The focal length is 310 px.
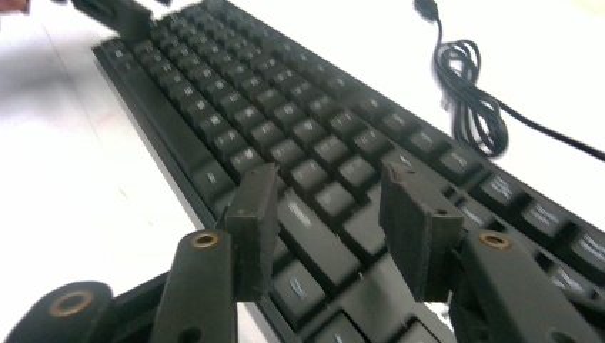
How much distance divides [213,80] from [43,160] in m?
0.122

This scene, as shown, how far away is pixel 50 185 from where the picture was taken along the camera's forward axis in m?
0.188

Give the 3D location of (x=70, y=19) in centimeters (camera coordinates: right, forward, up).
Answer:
(-25.0, 33.3, 16.4)

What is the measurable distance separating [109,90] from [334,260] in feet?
0.752

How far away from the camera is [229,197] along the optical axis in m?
0.150

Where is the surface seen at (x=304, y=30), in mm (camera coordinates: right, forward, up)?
(3, 284, 129)

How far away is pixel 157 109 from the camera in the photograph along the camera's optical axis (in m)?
0.199

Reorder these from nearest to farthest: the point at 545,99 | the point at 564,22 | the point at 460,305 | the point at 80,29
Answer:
the point at 460,305, the point at 545,99, the point at 564,22, the point at 80,29

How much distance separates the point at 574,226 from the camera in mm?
127

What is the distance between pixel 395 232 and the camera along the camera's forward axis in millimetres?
89

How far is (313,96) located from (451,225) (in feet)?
0.444

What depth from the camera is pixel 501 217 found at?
0.441ft

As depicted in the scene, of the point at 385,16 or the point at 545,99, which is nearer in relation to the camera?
the point at 545,99

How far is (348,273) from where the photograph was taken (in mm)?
123

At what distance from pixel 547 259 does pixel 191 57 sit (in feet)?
0.789

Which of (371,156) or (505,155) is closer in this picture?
(371,156)

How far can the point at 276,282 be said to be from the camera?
12.3 cm
